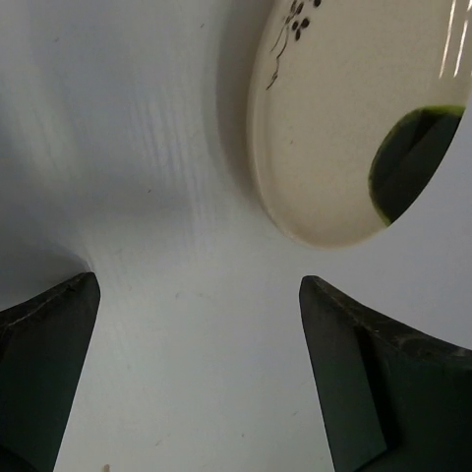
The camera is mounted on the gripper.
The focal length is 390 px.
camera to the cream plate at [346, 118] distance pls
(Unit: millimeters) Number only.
188
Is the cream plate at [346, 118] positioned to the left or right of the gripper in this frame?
right
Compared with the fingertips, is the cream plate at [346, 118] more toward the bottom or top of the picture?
top
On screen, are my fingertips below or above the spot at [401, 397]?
above
